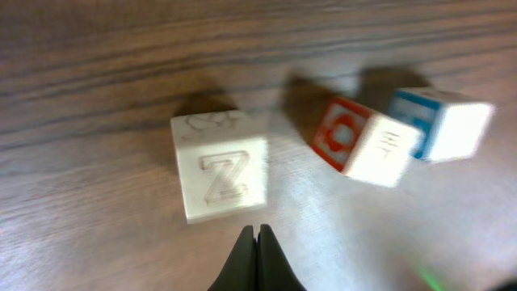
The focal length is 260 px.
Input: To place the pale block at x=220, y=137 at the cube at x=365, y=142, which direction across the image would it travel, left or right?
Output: right
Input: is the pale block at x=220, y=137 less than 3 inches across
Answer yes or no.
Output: Yes
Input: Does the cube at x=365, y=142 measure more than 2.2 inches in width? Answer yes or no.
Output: No
